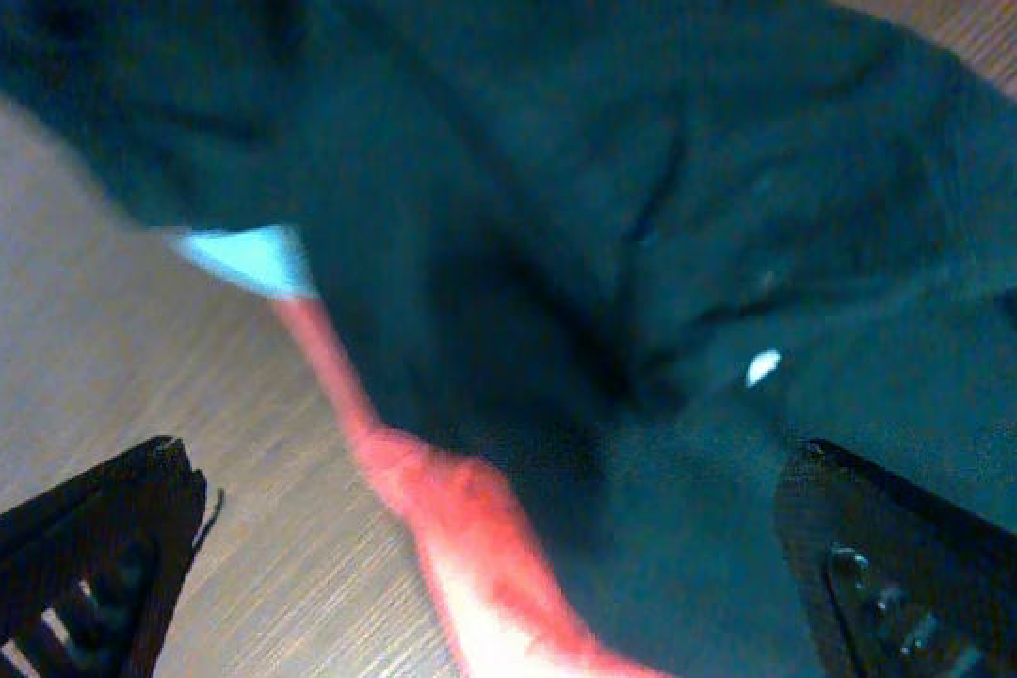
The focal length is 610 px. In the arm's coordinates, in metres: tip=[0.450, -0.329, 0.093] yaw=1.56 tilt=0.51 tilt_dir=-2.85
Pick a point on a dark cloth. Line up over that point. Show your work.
Dark cloth: at (791, 232)
Where the gripper would land: (533, 479)
Gap right in the picture ≈ 0.067 m
Gap up in the picture ≈ 0.066 m
Picture right, in the arm's axes = (cos(yaw), sin(yaw)) = (cos(1.56), sin(1.56)) = (0.011, 1.000)
Picture up, in the arm's axes = (-sin(yaw), cos(yaw)) = (-1.000, 0.011)
Move = gap right · picture right + gap up · picture up = 0.067 · (0.011, 1.000) + 0.066 · (-1.000, 0.011) = (-0.065, 0.068) m
Goal = tip + move = (0.450, -0.329) + (-0.065, 0.068) = (0.385, -0.261) m
Length of the move = √((-0.065)² + 0.068²) = 0.094 m
Lined up before the move (within 0.02 m)? 0.094 ≥ 0.02, so no
